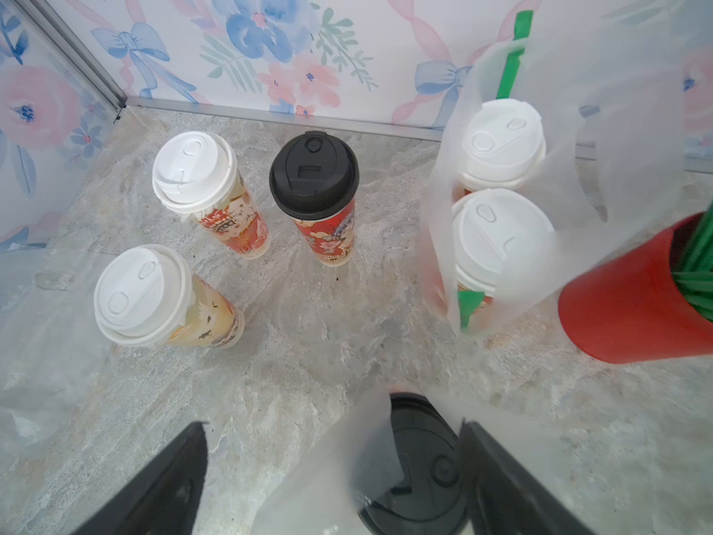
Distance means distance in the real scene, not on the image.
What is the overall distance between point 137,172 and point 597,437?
30.52 inches

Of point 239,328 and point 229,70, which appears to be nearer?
point 239,328

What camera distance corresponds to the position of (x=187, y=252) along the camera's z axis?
465mm

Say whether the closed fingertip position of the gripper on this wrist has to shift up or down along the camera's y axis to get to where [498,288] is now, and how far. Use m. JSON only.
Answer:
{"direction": "up", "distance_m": 0.036}

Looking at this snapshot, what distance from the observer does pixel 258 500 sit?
351 millimetres

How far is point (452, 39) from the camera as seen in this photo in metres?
0.402

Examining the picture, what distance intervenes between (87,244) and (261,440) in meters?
0.428

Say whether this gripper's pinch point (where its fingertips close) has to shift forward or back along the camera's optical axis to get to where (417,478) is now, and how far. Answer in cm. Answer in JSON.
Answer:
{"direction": "forward", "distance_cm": 10.7}

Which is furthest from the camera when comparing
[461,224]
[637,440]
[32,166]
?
[32,166]

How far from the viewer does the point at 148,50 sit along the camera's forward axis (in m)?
0.507

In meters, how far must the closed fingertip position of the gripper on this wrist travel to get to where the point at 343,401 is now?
0.308

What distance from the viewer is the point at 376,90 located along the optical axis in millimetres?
489

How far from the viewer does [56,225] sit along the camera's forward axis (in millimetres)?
557

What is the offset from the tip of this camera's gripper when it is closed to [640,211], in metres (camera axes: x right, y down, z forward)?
(0.157, -0.078, 0.075)

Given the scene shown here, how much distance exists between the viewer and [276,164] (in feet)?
0.934

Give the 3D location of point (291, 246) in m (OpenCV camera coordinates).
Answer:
(-0.102, -0.030, 0.458)

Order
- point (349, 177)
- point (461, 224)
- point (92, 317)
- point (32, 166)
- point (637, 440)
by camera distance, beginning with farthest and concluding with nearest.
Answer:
point (32, 166), point (92, 317), point (637, 440), point (349, 177), point (461, 224)

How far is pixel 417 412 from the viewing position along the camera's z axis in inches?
8.80

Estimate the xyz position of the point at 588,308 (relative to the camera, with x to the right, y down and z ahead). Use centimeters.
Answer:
(25.5, 4.2, 34.7)

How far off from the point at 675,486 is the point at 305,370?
42.0 centimetres

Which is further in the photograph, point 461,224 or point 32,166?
point 32,166

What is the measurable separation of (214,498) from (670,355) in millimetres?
510

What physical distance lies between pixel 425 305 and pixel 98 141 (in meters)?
0.738

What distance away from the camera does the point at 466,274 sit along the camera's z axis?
24.6cm

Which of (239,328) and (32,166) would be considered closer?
(239,328)

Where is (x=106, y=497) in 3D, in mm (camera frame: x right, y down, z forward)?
(-315, 270, 357)

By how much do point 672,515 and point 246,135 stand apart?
2.404 feet
